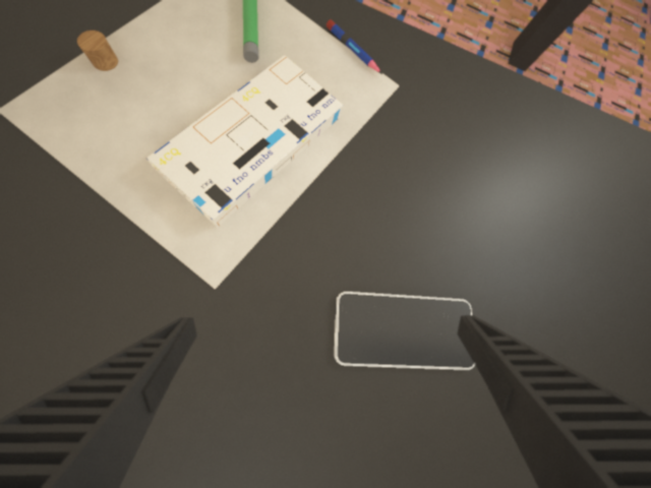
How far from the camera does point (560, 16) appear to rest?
128.1 cm

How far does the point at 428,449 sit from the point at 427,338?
0.108 m

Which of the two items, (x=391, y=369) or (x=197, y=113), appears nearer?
(x=391, y=369)

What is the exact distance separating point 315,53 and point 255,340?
14.66 inches

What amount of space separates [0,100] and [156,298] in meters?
0.285

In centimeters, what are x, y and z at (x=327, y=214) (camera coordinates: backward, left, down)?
(-35.6, -0.2, -3.5)

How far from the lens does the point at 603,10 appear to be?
1754 millimetres

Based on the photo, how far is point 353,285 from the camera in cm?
33.8

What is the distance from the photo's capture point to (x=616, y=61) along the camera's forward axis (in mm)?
1656

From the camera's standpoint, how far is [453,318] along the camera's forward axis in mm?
336

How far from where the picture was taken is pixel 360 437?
29.9cm

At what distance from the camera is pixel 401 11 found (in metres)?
1.522

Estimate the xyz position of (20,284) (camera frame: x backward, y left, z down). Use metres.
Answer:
(-0.292, 0.291, 0.038)

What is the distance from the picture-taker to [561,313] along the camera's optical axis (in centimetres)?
36.6

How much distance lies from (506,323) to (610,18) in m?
2.418

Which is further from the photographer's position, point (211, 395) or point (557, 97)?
point (557, 97)

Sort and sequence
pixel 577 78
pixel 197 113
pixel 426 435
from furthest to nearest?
pixel 577 78 → pixel 197 113 → pixel 426 435
